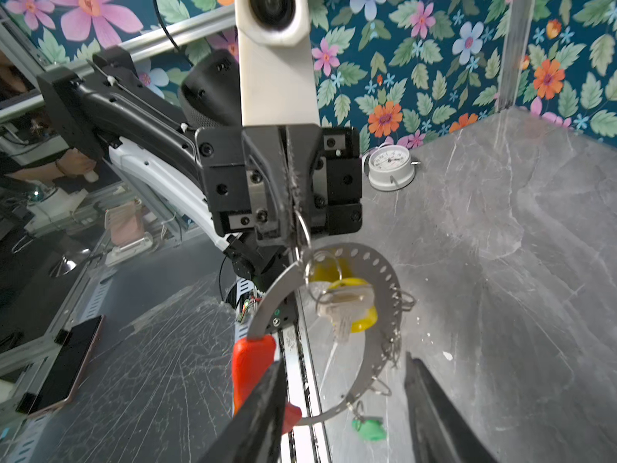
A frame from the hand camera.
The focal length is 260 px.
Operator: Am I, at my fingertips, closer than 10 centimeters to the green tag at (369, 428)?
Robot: nope
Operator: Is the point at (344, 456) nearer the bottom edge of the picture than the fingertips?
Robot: yep
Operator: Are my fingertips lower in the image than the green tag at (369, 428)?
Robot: nope
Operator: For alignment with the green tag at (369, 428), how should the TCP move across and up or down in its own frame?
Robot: 3.1 centimeters to the right, 26.0 centimeters down
